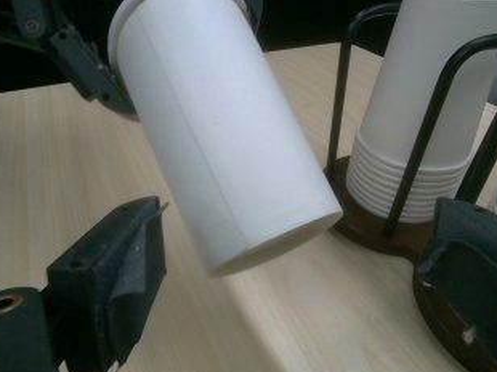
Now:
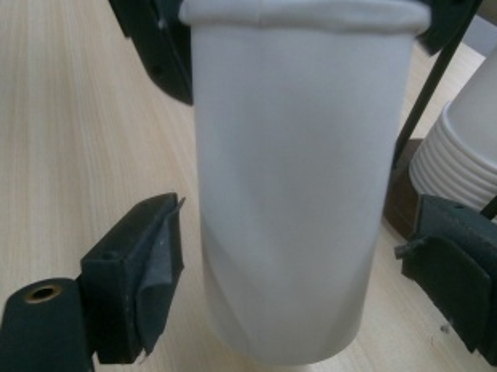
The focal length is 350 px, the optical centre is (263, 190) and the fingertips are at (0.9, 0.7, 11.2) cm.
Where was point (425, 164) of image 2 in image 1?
[355, 176]
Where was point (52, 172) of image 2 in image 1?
[46, 226]
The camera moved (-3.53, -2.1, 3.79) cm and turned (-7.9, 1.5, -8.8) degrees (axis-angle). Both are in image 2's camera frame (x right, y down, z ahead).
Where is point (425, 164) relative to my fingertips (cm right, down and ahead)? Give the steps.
In image 1: (355, 176)
Lens distortion: small
Corrected for the turn = (355, 176) rotated by (7.9, -1.5, 8.8) degrees = (351, 141)
Disparity in x = 351 - 425 = -74 px
Pixels from centre = 351 - 263 = 88 px
Depth = (focal length * move right - pixels from centre * move ahead) / disparity = (350 * (-3.53) - 88 * 3.79) / (-74) = (-1235.5 - 333.52) / (-74) = -1569.02 / (-74) = 21.2 cm
Right of the camera = (x - centre x) * depth / focal length = (425 - 263) * 21.2 / 350 = 9.8 cm
Down from the camera = (y - centre y) * depth / focal length = (164 - 190) * 21.2 / 350 = -1.6 cm
Offset = (right, down, depth) - fingertips = (9.8, -1.6, 21.2) - (0.9, 0.7, 11.2) = (8.9, -2.3, 10.0) cm
Between the fingers? no
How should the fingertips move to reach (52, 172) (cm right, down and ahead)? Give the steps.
In image 1: (46, 226)
Lens distortion: small
Corrected for the turn = (46, 226) rotated by (7.9, -1.5, 8.8) degrees = (33, 143)
Disparity in y = 143 - 172 = -29 px
Pixels from centre = 143 - 190 = -47 px
Depth = (focal length * move down - pixels from centre * move ahead) / disparity = (350 * (-2.1) - (-47) * 3.79) / (-29) = (-735 - (-178.13)) / (-29) = -556.87 / (-29) = 19.2 cm
Right of the camera = (x - centre x) * depth / focal length = (52 - 263) * 19.2 / 350 = -11.6 cm
Down from the camera = (y - centre y) * depth / focal length = (172 - 190) * 19.2 / 350 = -1.0 cm
Offset = (right, down, depth) - fingertips = (-11.6, -1.0, 19.2) - (0.9, 0.7, 11.2) = (-12.5, -1.7, 8.0) cm
Between the fingers? no
